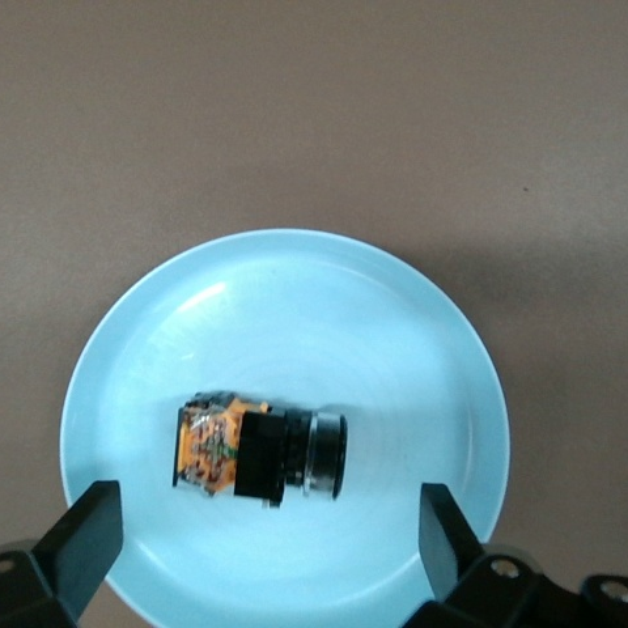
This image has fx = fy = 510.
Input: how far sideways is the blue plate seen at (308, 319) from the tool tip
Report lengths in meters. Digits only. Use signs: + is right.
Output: 0.013
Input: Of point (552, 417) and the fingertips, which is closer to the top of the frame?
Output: point (552, 417)
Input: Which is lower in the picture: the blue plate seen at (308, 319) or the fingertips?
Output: the fingertips
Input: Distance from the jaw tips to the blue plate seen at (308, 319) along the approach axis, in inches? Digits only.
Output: 2.3
